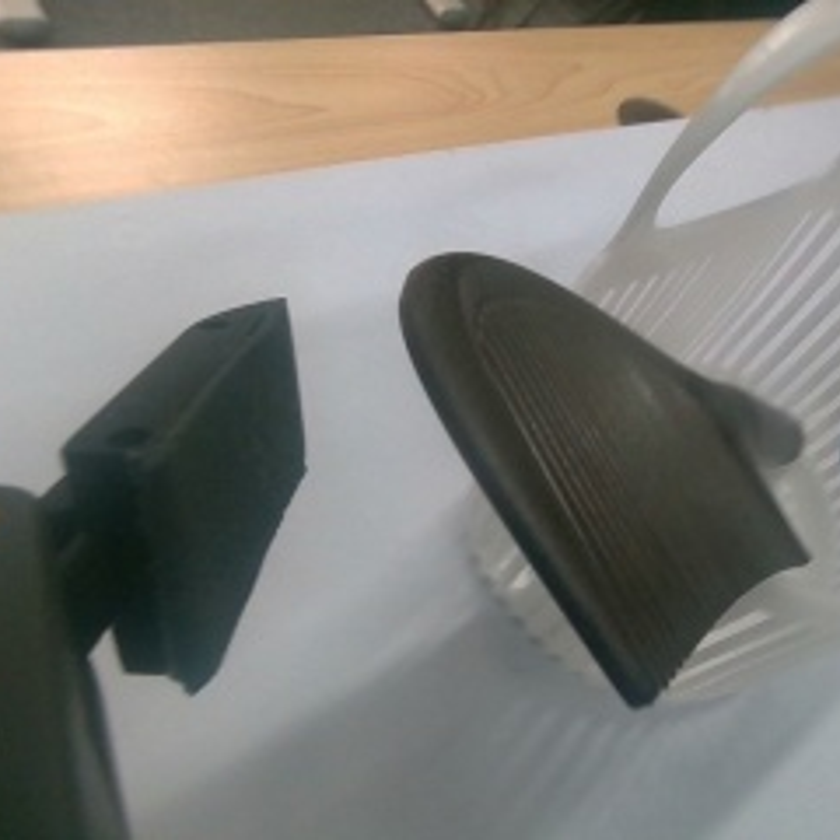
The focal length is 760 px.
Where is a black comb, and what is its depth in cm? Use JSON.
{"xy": [649, 554], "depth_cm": 7.5}
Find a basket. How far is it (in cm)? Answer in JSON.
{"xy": [715, 288], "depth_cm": 20.6}
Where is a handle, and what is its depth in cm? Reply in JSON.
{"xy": [799, 47], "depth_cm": 12.8}
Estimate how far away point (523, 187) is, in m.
0.299
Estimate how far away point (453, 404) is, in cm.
6.8
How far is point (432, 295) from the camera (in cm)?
7.5
